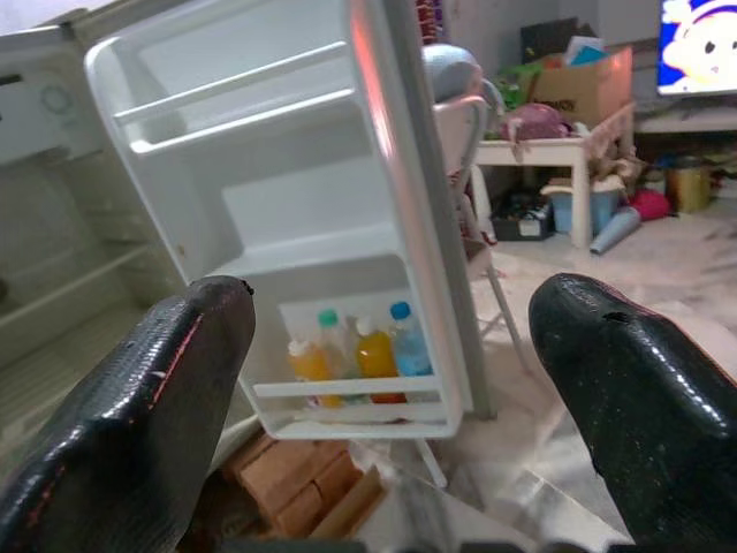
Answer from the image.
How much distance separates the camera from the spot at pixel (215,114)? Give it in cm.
58.4 cm
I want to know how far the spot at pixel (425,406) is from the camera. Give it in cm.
72.8 cm
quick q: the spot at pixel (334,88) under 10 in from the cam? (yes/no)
no
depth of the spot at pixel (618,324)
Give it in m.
0.076 m
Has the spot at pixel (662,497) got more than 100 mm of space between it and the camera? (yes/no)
no
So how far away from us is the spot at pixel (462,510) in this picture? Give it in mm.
946 mm
